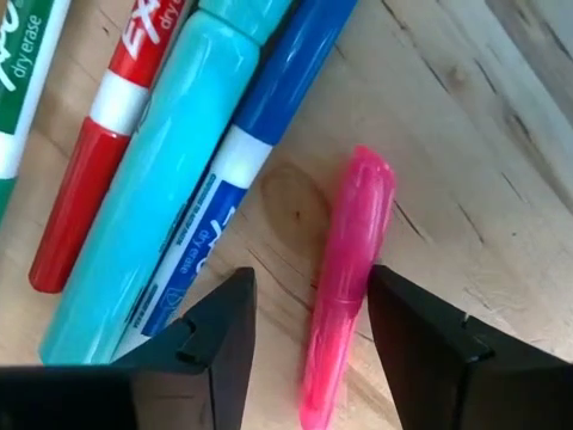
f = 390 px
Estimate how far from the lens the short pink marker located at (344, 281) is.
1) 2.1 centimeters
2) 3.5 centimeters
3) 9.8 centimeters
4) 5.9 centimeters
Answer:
3
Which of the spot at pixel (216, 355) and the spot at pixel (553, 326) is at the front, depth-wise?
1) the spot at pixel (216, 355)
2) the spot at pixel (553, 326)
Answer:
1
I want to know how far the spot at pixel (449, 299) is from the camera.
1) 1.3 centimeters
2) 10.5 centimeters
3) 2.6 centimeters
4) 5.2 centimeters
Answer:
2
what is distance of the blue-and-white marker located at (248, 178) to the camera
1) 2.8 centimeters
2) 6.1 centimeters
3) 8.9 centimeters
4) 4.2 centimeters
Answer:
3
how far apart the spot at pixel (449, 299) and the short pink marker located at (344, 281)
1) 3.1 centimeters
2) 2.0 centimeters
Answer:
1
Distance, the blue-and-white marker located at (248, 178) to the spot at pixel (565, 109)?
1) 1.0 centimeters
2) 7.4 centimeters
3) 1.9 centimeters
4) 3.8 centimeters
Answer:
2
